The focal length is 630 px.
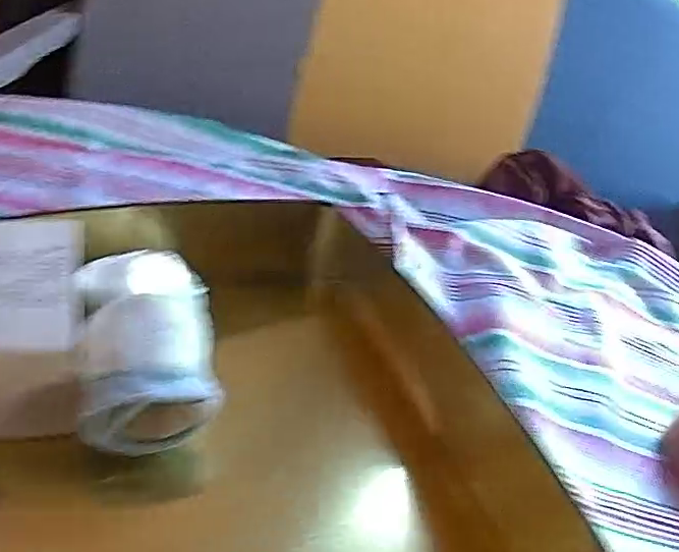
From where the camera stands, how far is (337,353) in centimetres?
33.4

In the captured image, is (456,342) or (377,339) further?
(377,339)

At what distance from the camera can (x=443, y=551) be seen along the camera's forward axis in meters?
0.250

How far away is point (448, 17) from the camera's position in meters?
0.940

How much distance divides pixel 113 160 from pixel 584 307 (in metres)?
0.382

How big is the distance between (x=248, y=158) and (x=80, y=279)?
258 millimetres

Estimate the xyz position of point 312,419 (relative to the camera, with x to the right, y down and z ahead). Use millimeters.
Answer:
(-13, 68, 291)

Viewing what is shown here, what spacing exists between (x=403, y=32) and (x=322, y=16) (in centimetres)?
12.7

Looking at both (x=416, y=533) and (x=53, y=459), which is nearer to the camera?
(x=53, y=459)

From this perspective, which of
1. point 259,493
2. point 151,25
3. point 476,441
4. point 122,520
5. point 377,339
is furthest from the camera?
point 151,25

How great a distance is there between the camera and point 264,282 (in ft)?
1.209

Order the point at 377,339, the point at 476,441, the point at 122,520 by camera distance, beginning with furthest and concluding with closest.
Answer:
1. the point at 377,339
2. the point at 476,441
3. the point at 122,520

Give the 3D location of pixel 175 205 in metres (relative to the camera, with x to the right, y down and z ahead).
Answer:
(-0.085, -0.039, 0.324)

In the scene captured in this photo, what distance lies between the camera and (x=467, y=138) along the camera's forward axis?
1.012 meters

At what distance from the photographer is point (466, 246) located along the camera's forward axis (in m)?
0.484

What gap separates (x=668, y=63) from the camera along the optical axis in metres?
0.979

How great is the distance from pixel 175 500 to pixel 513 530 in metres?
0.147

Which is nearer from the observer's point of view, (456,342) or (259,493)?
(259,493)

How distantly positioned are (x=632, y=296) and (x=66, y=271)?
487mm

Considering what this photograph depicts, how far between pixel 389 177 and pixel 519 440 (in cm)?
41.3

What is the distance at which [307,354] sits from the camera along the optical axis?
12.87 inches

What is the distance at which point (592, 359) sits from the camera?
42.0 centimetres

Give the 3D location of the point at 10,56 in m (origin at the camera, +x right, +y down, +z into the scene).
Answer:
(-0.404, -0.309, 0.705)
